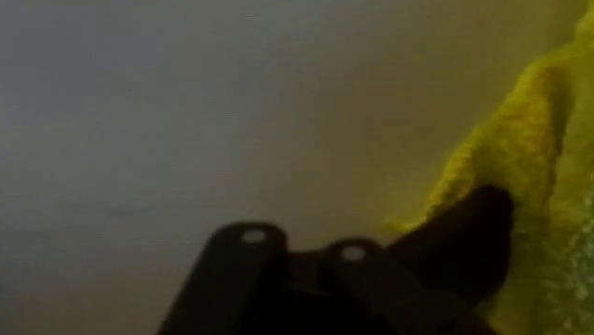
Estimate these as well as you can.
what's the real distance the point at x=569, y=131 to the point at x=211, y=3
(Unit: centimeters) No need to be exact. Spell it out.
Answer: Eight centimetres.
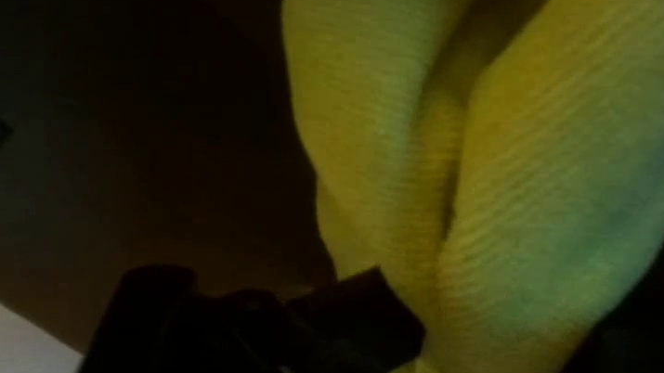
what's the real distance the point at x=445, y=345 to the point at x=586, y=218
(Unit: centimeters) No need to be exact. Spell it out.
Answer: Three centimetres.
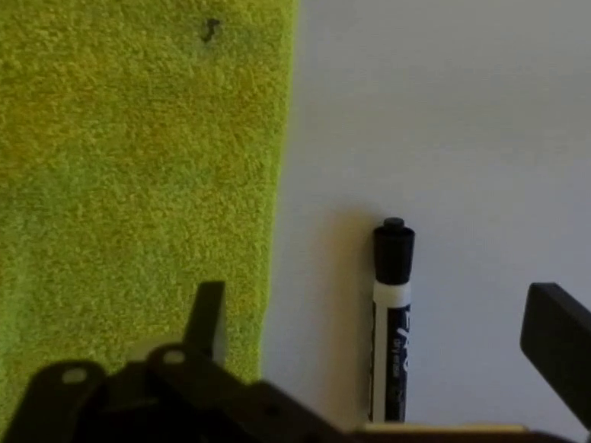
what's the real distance the yellow-green cloth at x=71, y=160 to the point at x=499, y=100
(Unit: centimeters) No need to be exact. Spell it out.
Answer: Nineteen centimetres.
